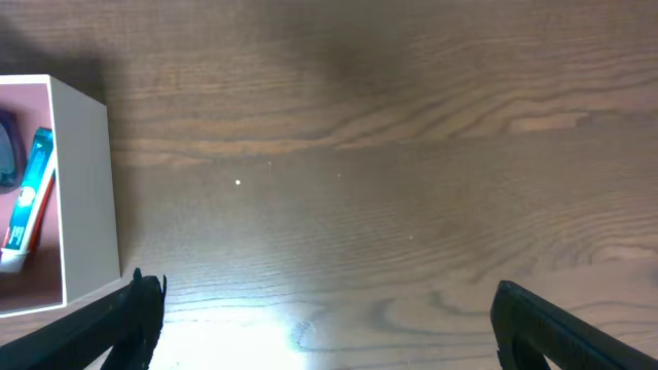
- After going 9 cm forward, am I still short of the toothpaste located at column 39, row 171? Return a boolean.
- True
- Exercise: find the lateral displacement from the fingertips to the toothpaste located at column 39, row 171. Reply in plain English.
- Measured left/right from the fingertips, the toothpaste located at column 39, row 171 sits 28 cm left.
